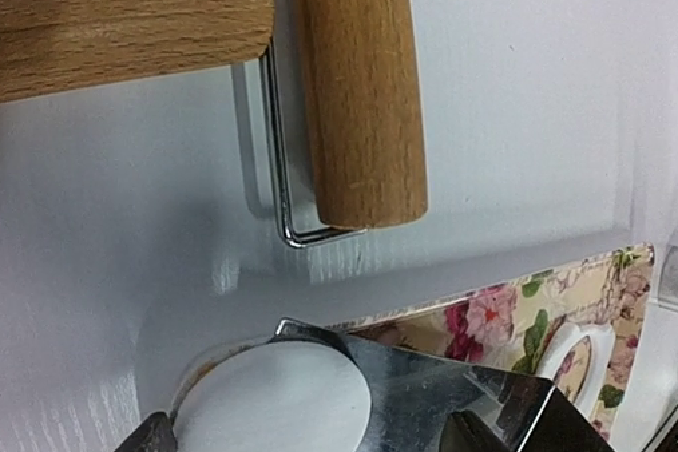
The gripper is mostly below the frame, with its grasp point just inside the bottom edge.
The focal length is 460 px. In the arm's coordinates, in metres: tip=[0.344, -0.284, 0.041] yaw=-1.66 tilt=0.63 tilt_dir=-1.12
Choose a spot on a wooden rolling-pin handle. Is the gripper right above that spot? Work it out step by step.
Wooden rolling-pin handle: at (356, 32)
Spot straight below the gripper: (284, 403)
Offset right in the image ≈ 0.017 m
Offset up in the image ≈ 0.090 m
Image right, in the arm's axes = (cos(yaw), sin(yaw)) = (cos(-1.66), sin(-1.66)) = (-0.089, -0.996)
Image up, in the arm's axes = (-sin(yaw), cos(yaw)) = (0.996, -0.089)
Move = offset right · image right + offset up · image up = 0.017 · (-0.089, -0.996) + 0.090 · (0.996, -0.089) = (0.088, -0.025) m
New position = tip + move = (0.344, -0.284) + (0.088, -0.025) = (0.432, -0.309) m
Length of the move = √(0.088² + (-0.025)²) = 0.091 m
Lined up (within 0.02 m)? 0.091 ≥ 0.02, so no
